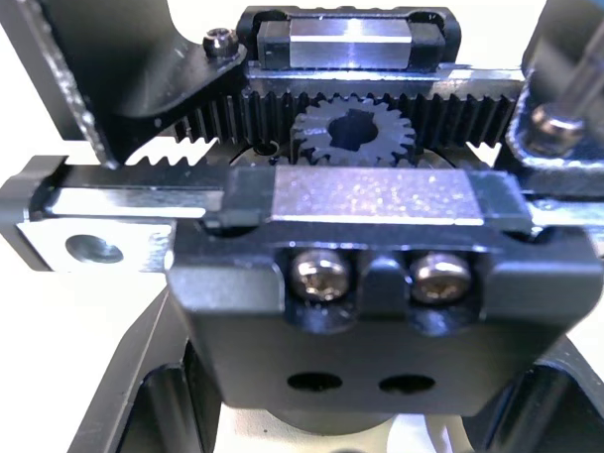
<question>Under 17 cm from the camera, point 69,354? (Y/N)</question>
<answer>Y.</answer>
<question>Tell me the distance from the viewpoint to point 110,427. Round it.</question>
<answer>Close to 5 cm.</answer>
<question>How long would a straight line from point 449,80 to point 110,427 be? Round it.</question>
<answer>About 7 cm, straight-line.</answer>
